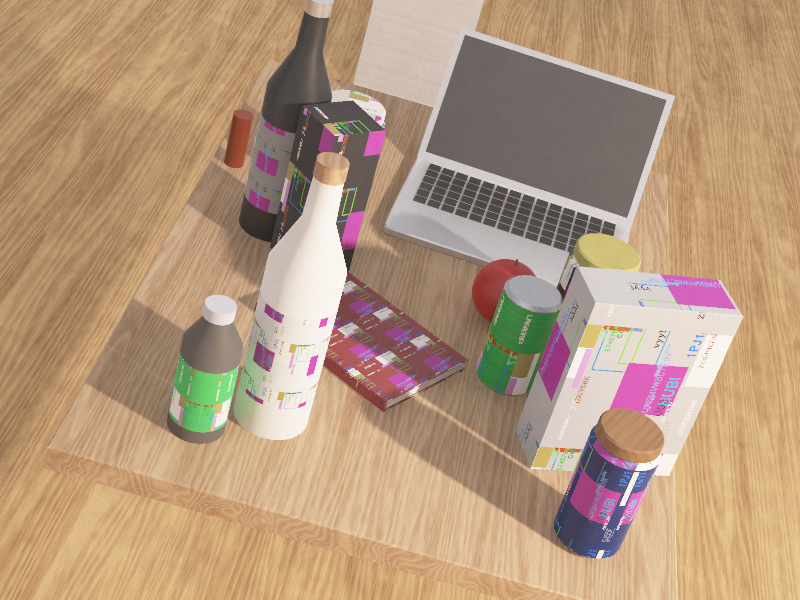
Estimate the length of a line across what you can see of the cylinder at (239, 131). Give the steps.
Actual size ≈ 7.6 cm
Edges: (232, 167), (244, 110)
Size in pixels = √((244 - 232)² + (167 - 110)²) = 58 px
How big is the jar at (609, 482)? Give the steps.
Actual size ≈ 15.0 cm
Edges: (579, 554), (638, 413)
Size in pixels = √((638 - 579)² + (554 - 413)²) = 153 px
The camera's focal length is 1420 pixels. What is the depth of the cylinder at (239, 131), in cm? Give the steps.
Depth = focal length · actual size / size in pixels = 1420 · 7.6 / 58 = 186.1 cm
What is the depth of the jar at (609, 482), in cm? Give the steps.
Depth = focal length · actual size / size in pixels = 1420 · 15.0 / 153 = 139.2 cm
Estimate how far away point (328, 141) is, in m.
1.550
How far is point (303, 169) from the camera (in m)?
1.600
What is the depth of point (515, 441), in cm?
149.8
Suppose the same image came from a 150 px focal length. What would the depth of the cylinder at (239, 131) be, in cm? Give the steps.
Depth = focal length · actual size / size in pixels = 150 · 7.6 / 58 = 19.7 cm
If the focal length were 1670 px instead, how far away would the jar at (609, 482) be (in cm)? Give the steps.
Depth = focal length · actual size / size in pixels = 1670 · 15.0 / 153 = 163.7 cm
